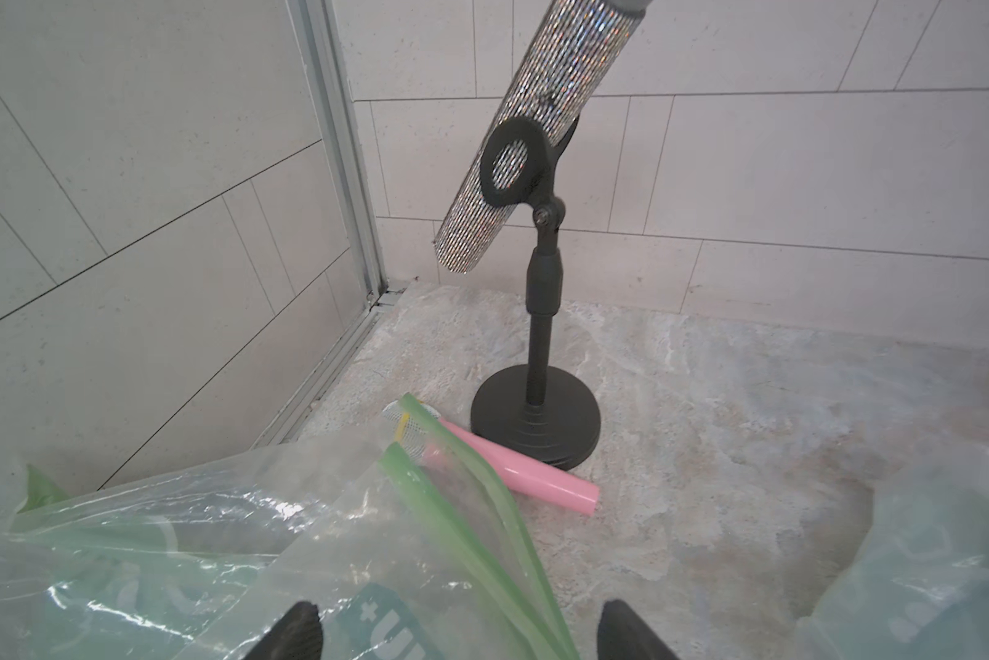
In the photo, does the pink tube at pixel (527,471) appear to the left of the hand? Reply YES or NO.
NO
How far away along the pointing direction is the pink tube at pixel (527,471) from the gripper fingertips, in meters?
0.180 meters
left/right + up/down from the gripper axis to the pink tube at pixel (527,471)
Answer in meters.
0.048 meters to the right, then 0.106 meters down
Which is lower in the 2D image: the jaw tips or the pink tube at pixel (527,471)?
the jaw tips
